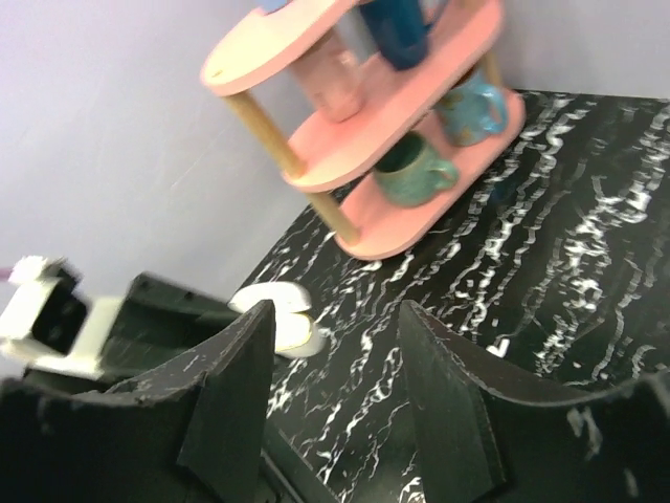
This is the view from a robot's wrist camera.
Is it the case that point column 181, row 239 lies farther from the camera than point column 219, row 459?
yes
Who is nearer to the camera, point column 288, row 218 or point column 172, row 103?
point column 172, row 103
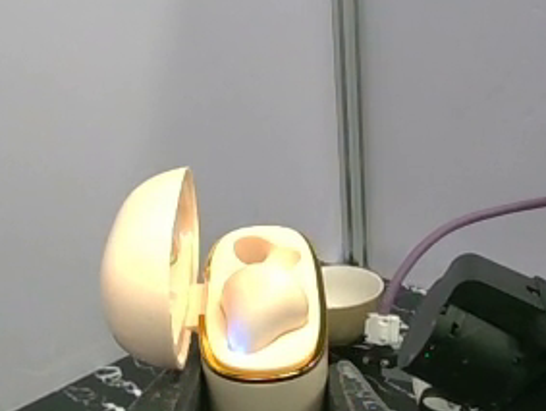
Is it the case that point column 350, row 301 lies farther from the camera than point column 444, row 369?
yes
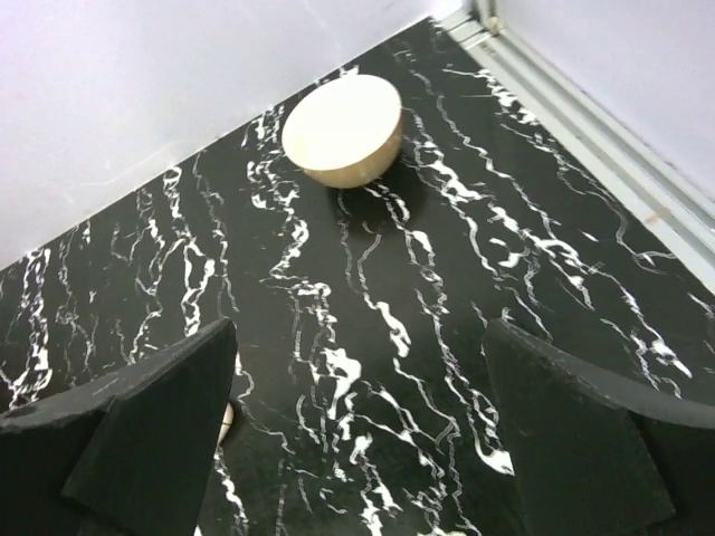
Is it the case that point column 450, row 99 lies farther from the camera than point column 67, row 410?
yes
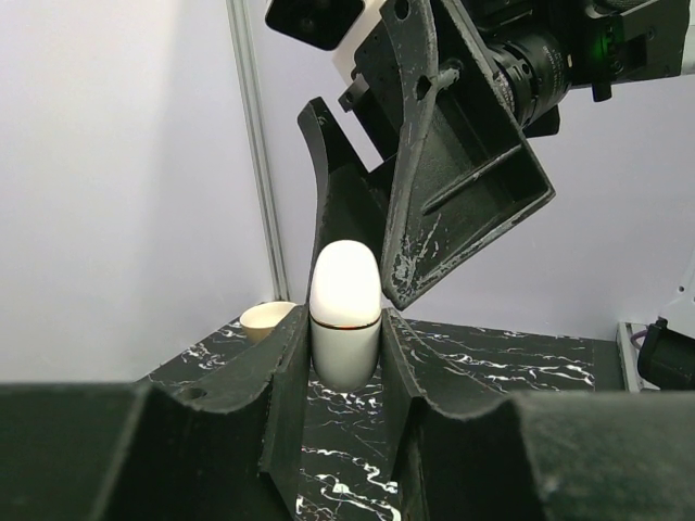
Is it the case that point column 409, row 132 lies farther from the camera than point column 182, row 274?
no
